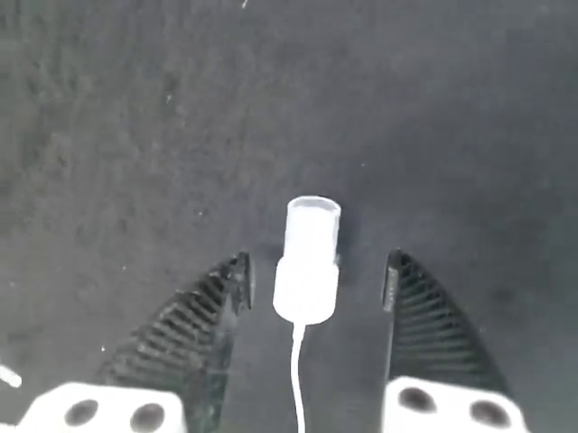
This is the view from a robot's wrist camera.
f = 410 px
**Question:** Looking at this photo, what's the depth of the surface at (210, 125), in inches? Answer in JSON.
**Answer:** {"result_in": 5.4}

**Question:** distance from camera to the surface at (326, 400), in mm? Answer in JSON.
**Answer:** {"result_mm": 194}

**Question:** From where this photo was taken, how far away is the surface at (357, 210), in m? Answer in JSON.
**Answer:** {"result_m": 0.148}

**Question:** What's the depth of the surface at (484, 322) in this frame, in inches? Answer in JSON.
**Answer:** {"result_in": 6.6}

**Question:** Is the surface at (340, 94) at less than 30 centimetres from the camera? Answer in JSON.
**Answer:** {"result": true}

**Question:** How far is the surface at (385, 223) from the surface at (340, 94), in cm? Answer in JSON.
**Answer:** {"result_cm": 5.0}

